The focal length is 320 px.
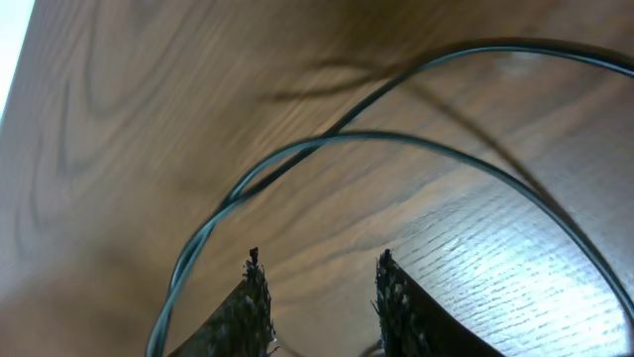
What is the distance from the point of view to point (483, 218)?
17.7 cm

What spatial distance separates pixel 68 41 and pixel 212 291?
10.05 inches

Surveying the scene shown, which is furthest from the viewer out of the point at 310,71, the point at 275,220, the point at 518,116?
the point at 275,220

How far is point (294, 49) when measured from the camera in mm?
197

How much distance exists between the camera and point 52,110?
317 mm

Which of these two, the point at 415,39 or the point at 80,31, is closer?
the point at 415,39

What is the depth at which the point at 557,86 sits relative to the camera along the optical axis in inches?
5.85

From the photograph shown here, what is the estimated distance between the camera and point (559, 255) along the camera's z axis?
0.546ft

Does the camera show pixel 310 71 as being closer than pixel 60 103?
Yes

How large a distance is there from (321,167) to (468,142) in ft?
0.29

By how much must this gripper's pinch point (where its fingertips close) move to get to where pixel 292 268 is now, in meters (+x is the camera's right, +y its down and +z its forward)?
(-0.016, 0.034, 0.148)

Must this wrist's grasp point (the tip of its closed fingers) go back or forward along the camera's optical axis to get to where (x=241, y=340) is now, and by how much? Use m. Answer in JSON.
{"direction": "back", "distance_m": 0.022}

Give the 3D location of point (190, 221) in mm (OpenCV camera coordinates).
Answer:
(-106, 38, 276)

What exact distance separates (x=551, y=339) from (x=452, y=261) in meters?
0.07

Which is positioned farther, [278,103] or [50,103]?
[50,103]

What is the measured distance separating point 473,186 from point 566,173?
0.138 feet

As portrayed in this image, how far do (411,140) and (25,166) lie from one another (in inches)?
16.91

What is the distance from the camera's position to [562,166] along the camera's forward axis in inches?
6.14

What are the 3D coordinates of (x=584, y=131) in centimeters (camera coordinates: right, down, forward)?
(12.7, -2.1, 14.9)

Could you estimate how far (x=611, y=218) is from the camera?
15.3cm

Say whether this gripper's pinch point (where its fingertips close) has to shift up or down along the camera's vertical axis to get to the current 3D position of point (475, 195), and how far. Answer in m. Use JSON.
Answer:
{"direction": "up", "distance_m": 0.024}

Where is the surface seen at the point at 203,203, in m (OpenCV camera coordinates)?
(-0.091, 0.022, 0.264)

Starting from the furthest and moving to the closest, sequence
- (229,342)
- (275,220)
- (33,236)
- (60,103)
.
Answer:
(33,236) → (60,103) → (275,220) → (229,342)

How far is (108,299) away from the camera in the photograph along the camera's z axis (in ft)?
1.21

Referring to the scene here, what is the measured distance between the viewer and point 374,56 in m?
0.18

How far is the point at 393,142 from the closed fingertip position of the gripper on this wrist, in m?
0.12

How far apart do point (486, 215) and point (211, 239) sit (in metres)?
0.21
